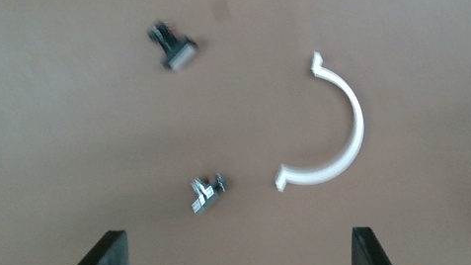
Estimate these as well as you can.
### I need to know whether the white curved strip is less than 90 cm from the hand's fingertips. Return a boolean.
True

